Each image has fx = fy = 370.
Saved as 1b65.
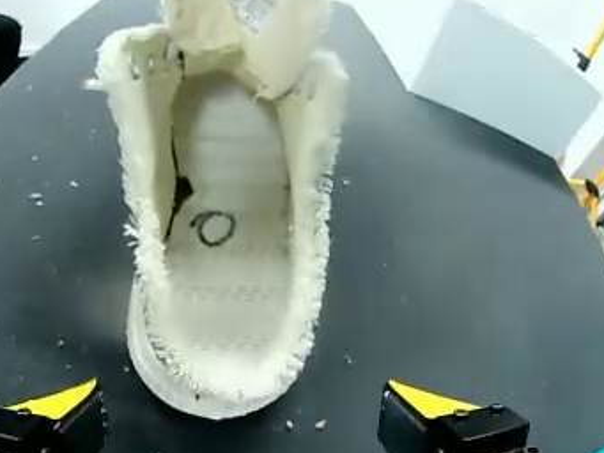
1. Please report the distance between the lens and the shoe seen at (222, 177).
20.5 centimetres.
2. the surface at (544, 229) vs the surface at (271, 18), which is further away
The surface at (544, 229).
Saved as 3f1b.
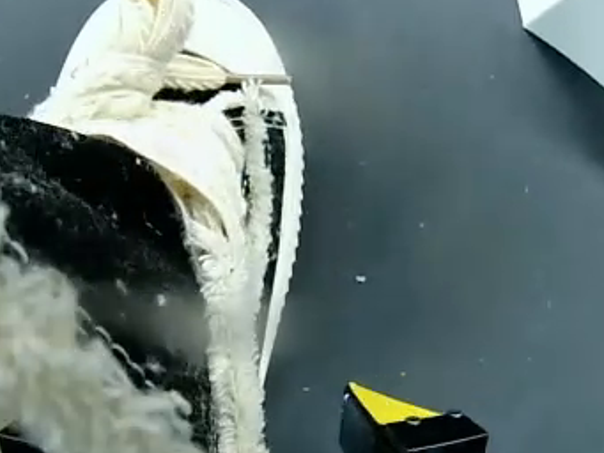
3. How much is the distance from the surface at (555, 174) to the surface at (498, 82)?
6.8 centimetres.
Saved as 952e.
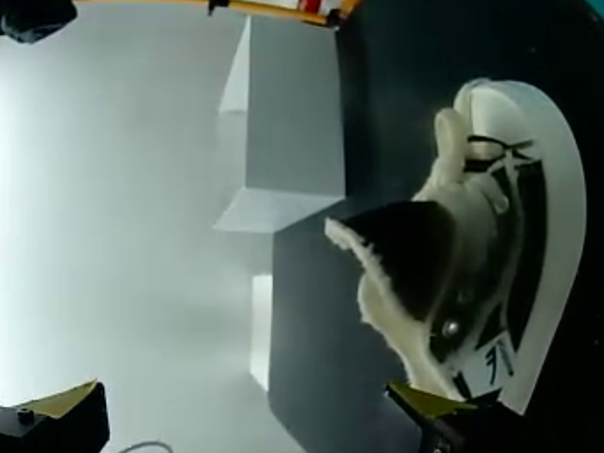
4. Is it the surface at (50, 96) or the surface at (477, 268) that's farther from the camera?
The surface at (50, 96).
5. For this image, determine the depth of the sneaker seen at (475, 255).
18.0 centimetres.
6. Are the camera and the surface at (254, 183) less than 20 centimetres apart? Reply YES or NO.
NO.
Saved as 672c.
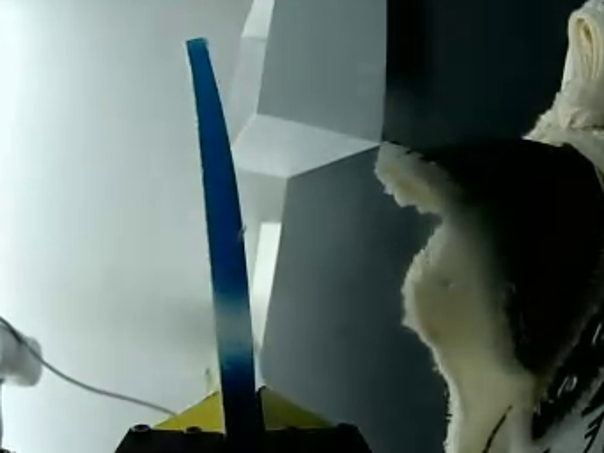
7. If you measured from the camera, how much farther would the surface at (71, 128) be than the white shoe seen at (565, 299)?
125.6 centimetres.
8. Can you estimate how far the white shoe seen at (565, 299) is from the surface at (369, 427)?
29.8 centimetres.
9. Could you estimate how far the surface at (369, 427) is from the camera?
31.9 centimetres.
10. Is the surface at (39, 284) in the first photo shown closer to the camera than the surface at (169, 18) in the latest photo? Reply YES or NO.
YES.
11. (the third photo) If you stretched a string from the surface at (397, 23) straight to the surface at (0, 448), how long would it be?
47.7 centimetres.
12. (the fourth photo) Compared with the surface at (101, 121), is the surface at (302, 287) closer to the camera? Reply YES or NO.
YES.
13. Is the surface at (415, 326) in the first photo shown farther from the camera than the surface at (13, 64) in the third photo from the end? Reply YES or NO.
YES.
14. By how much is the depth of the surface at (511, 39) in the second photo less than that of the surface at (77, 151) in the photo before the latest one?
128.9 centimetres.
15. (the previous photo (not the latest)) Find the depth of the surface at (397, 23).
38.6 centimetres.
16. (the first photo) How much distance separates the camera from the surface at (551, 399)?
19.9 centimetres.
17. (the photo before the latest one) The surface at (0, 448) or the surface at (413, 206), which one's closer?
The surface at (0, 448).
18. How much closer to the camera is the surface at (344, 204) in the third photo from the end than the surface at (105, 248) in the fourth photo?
120.7 centimetres.
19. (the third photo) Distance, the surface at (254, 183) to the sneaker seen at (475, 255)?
33.8 centimetres.
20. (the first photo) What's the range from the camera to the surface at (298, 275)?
13.7 centimetres.
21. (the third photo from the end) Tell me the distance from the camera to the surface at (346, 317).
16.4 centimetres.
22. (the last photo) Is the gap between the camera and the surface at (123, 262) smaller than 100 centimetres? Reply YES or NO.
NO.
